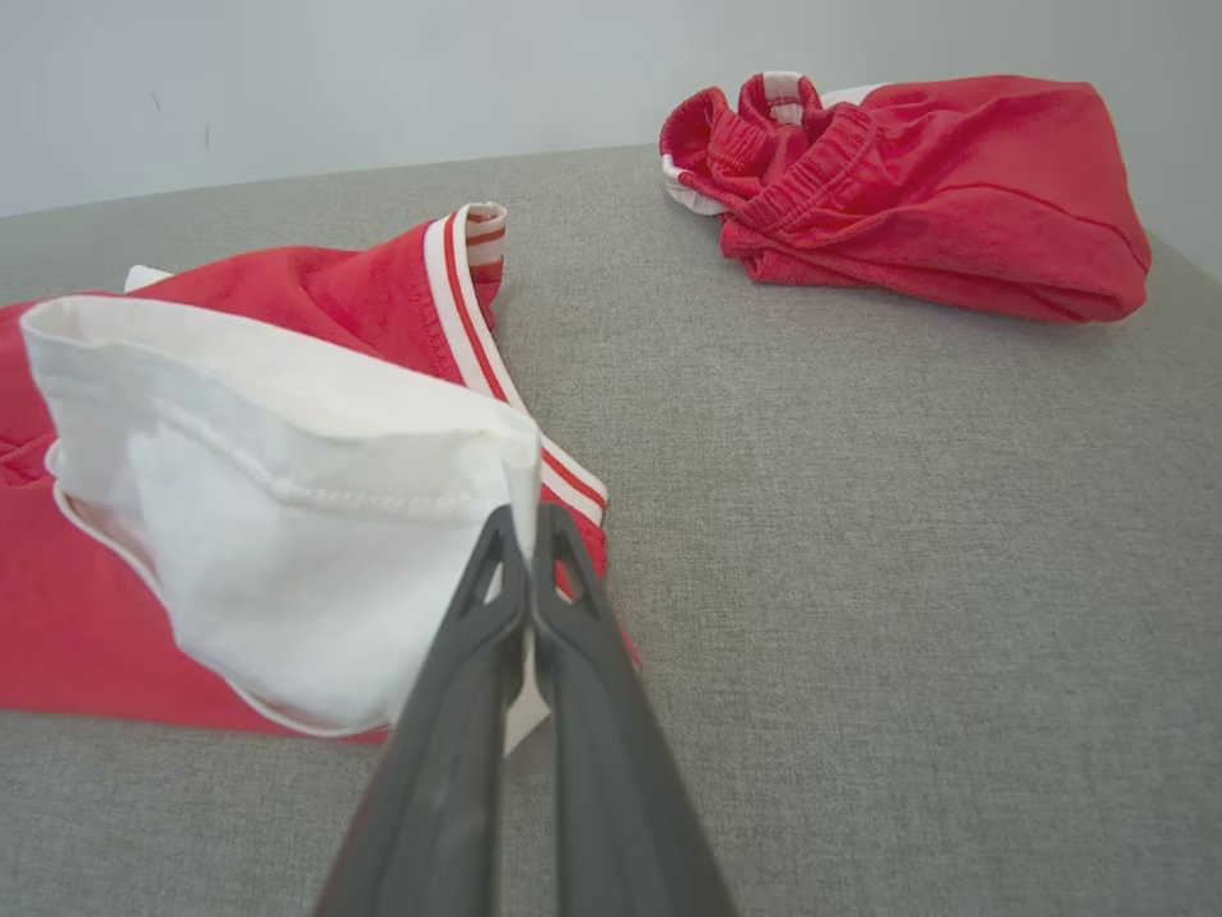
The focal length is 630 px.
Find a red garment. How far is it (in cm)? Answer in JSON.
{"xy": [922, 189], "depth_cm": 21.8}
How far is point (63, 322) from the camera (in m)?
0.123
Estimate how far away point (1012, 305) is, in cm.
21.5
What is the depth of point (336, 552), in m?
0.117
